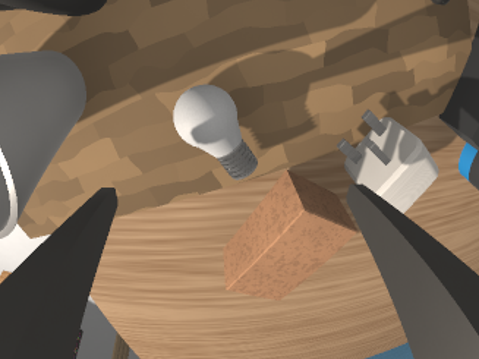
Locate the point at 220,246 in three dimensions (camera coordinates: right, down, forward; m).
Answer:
(-0.014, 0.052, 0.198)

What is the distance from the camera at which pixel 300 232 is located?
0.139 metres

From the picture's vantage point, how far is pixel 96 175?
0.149 m

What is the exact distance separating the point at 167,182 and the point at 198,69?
0.071m

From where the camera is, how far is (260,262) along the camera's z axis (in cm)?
15.0

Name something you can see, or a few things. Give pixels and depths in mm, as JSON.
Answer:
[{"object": "charger", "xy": [396, 169], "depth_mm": 122}, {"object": "cup", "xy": [12, 122], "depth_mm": 56}, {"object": "box", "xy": [286, 239], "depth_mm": 141}, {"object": "bulb", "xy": [214, 128], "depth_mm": 109}]

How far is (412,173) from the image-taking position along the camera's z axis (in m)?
0.121

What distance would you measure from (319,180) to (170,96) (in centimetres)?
10.9

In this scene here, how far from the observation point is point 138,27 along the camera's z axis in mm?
105

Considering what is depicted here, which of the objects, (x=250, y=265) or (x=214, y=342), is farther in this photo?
(x=214, y=342)

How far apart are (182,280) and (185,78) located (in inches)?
6.81

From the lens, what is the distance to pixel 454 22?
0.113m

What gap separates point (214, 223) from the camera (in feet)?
0.600

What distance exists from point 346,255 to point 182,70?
0.677 ft

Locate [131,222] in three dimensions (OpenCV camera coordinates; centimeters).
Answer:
(-7.7, 3.1, 17.6)

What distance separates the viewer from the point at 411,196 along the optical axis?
13.1cm
